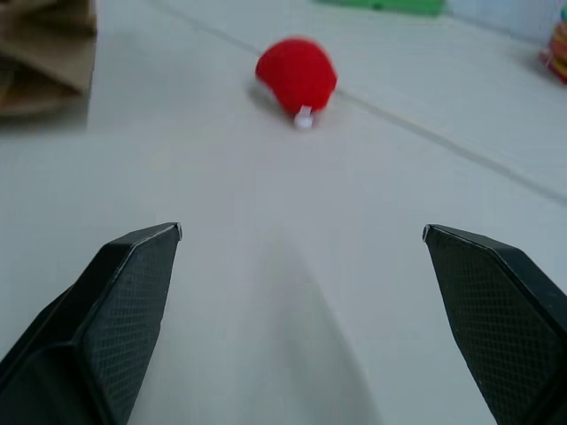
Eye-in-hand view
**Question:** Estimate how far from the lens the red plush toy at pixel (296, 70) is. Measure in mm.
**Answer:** That's 235 mm.

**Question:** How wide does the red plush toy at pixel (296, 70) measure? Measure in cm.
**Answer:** It's about 4.7 cm across.

